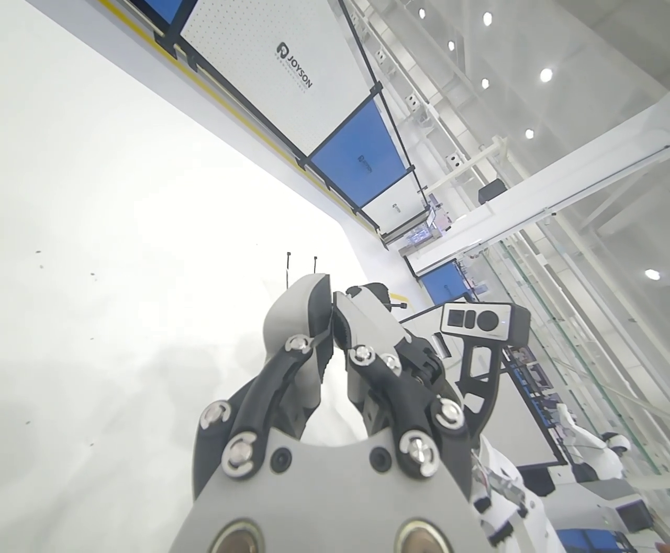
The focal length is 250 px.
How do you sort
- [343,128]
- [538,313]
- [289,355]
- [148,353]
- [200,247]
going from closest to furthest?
[289,355], [148,353], [200,247], [343,128], [538,313]

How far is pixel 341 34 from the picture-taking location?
1482 millimetres

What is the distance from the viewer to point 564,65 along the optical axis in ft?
8.21

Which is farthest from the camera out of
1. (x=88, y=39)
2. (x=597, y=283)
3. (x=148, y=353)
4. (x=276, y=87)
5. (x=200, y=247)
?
(x=597, y=283)

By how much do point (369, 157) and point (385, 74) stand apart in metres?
2.89

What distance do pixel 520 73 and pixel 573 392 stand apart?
4.73 meters

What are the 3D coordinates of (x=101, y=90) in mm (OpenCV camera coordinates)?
(-249, -217, 244)

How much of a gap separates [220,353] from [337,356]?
21.1 centimetres

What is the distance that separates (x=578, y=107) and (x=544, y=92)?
490 mm

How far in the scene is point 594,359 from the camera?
356.7cm

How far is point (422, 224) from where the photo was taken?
12.712 ft

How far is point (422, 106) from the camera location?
3995mm

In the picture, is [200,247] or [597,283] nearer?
[200,247]

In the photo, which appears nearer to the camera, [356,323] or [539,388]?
[356,323]

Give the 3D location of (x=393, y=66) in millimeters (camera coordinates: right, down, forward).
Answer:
(1049, -3863, 3980)

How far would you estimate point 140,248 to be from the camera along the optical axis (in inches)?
8.22

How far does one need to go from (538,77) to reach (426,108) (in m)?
1.54

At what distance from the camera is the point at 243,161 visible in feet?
1.39

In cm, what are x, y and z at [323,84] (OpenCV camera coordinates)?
(-6.0, -152.7, 171.2)

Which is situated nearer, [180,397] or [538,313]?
[180,397]

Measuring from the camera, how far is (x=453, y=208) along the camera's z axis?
13.308 ft

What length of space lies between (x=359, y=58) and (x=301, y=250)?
202.3 centimetres

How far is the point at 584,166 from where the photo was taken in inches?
102.11
